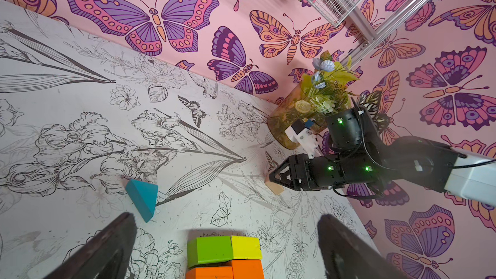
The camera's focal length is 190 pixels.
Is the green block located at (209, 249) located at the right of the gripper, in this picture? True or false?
False.
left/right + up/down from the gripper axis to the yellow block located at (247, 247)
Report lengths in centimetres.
Right by 3.1cm, then down by 22.7cm.
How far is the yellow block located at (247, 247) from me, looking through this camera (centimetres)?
30.7cm.
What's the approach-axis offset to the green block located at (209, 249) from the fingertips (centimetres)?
9.9cm.
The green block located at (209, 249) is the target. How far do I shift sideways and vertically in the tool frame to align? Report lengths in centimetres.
Left by 2.6cm, then down by 19.2cm.
